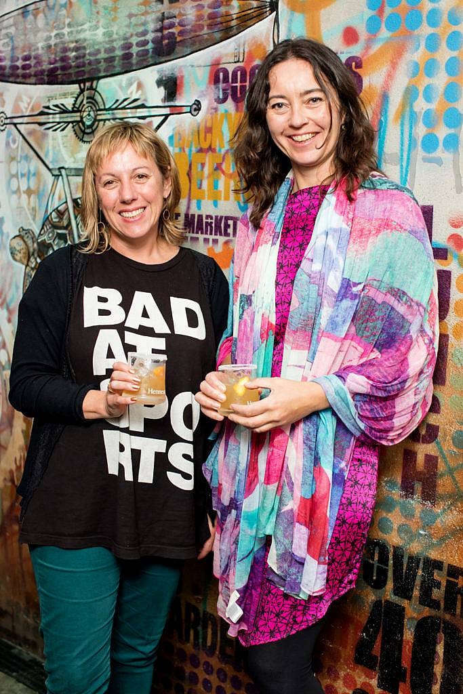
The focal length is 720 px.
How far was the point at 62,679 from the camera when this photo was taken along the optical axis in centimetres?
190

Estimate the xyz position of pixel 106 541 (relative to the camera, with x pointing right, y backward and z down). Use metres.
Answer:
(-0.33, -1.88, 0.51)

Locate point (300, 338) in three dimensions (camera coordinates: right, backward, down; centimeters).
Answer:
(16, -171, -2)

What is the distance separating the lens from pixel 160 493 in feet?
6.25

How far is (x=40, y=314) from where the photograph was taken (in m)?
1.88

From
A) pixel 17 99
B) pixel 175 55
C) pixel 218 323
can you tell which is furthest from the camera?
pixel 17 99

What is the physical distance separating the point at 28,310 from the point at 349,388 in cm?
86

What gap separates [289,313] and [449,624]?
918 millimetres

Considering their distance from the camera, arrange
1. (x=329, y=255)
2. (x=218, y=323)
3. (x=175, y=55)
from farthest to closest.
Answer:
(x=175, y=55) > (x=218, y=323) > (x=329, y=255)

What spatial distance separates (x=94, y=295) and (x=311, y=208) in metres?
0.61

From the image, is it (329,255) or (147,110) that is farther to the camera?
(147,110)

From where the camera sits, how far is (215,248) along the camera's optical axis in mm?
2381

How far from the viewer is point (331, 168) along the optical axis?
1764 mm

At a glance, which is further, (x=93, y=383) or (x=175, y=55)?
(x=175, y=55)

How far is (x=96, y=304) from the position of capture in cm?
189

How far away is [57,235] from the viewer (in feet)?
9.28

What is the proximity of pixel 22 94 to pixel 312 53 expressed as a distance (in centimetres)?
161

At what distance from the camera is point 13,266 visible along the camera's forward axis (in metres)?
3.01

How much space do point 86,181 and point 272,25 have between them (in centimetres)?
73

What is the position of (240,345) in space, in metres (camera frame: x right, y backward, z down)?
(0.02, -1.87, 0.00)

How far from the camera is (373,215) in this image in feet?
5.39

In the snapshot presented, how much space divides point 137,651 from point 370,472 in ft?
2.99
